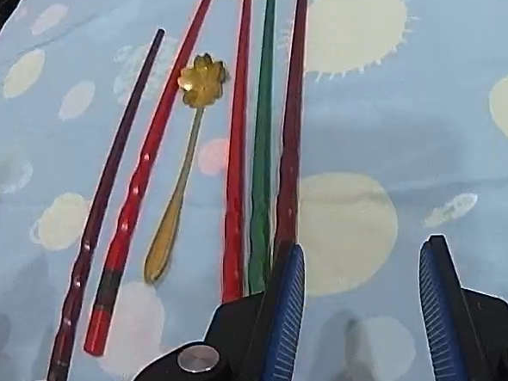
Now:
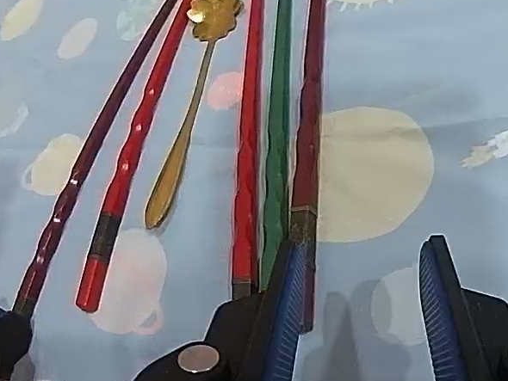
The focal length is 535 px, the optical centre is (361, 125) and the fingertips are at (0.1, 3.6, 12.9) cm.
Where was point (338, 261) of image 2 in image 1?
[317, 309]
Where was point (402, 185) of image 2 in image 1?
[369, 244]
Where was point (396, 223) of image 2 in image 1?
[364, 278]
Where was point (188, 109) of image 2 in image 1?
[180, 173]
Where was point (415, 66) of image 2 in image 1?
[383, 134]
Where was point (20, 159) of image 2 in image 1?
[27, 214]
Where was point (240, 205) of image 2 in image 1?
[228, 263]
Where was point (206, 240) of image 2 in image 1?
[198, 294]
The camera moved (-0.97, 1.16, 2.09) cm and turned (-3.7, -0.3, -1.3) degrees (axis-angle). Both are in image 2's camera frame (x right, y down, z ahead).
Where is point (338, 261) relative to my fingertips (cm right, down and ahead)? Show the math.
Match in image 1: (317, 309)
Lens distortion: too large to triangulate
Estimated depth ≈ 16.0 cm
Right of the camera = (x - centre x) * depth / focal length = (338 - 361) * 16.0 / 535 = -0.7 cm
Down from the camera = (y - centre y) * depth / focal length = (261 - 125) * 16.0 / 535 = 4.1 cm
Offset = (right, down, depth) - fingertips = (-0.7, 4.1, 16.0) - (0.1, 3.6, 12.9) = (-0.8, 0.5, 3.1) cm
Between the fingers? no
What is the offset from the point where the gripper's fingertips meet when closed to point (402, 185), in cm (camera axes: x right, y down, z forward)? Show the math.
Match in image 1: (369, 244)
Lens distortion: small
With the camera's turn undone = (369, 244) rotated by (3.7, 0.3, 1.3) degrees = (369, 208)
Parallax in x = 369 - 402 = -33 px
Pixels from centre = 369 - 361 = 8 px
Depth = (focal length * move right - pixels from centre * move ahead) / parallax = (535 * (-0.97) - 8 * 2.09) / (-33) = (-518.95 - 16.72) / (-33) = -535.67 / (-33) = 16.2 cm
Right of the camera = (x - centre x) * depth / focal length = (402 - 361) * 16.2 / 535 = 1.2 cm
Down from the camera = (y - centre y) * depth / focal length = (185 - 125) * 16.2 / 535 = 1.8 cm
Offset = (right, down, depth) - fingertips = (1.2, 1.8, 16.2) - (0.1, 3.6, 12.9) = (1.1, -1.8, 3.3) cm
Between the fingers? no
